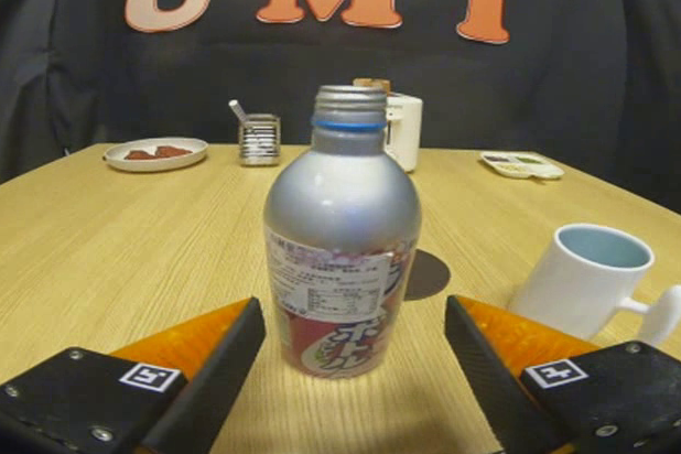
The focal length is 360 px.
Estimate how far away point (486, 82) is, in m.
0.747
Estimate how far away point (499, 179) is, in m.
0.549
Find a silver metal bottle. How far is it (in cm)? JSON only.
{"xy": [342, 237], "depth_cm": 12.9}
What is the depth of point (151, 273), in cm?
26.7
